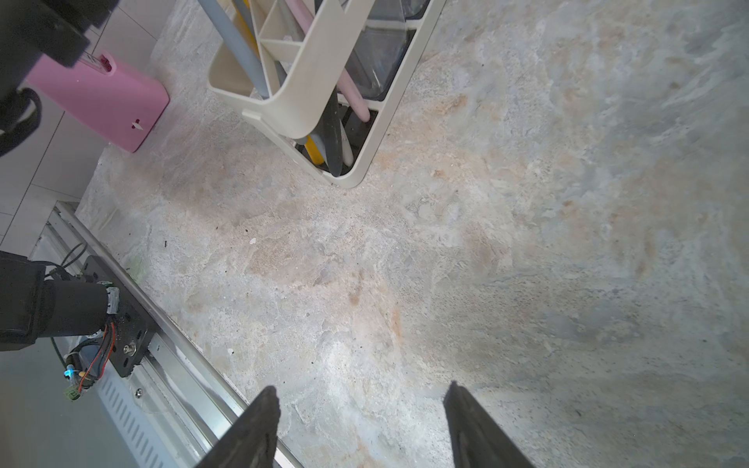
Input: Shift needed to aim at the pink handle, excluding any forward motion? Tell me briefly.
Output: Go 1.4 centimeters to the left and 10.2 centimeters up.
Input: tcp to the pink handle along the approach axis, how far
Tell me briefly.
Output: Approx. 18.0 centimeters.
